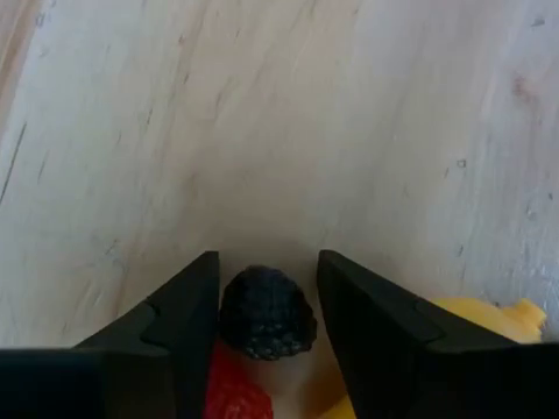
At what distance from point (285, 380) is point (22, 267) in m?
0.081

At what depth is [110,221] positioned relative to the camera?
0.103 meters

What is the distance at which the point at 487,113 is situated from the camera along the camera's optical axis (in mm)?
119

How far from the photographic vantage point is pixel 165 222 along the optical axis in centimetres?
10.5

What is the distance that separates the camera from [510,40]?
0.120 meters

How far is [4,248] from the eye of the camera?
0.098 metres

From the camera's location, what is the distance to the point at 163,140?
4.14 inches

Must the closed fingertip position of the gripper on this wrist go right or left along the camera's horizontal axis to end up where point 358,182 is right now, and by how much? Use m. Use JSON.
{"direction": "right", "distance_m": 0.024}

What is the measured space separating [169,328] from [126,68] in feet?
0.256

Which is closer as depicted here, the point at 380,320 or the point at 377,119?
the point at 380,320

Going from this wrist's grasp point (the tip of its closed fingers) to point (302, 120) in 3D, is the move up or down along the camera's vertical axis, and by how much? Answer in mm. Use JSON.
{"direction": "up", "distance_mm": 44}

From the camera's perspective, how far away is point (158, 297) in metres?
0.073

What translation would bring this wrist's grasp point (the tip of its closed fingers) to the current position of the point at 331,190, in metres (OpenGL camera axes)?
(0.016, 0.024, -0.002)

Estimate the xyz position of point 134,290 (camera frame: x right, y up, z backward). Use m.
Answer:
(-0.041, -0.023, -0.103)

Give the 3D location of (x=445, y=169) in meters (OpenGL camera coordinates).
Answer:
(0.048, 0.012, -0.117)

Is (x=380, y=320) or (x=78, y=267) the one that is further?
(x=78, y=267)

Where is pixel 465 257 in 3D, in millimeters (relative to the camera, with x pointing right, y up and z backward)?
(54, -14, -117)

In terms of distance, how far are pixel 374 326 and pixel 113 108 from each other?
8.8 cm

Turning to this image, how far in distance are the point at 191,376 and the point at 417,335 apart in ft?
0.134

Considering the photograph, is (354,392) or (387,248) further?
(387,248)

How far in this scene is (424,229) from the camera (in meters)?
0.116

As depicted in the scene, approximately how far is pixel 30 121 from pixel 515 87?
142mm

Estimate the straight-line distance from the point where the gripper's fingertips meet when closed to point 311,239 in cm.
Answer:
1.4

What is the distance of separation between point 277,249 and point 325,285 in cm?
1.7

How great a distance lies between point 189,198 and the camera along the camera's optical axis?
4.18 inches
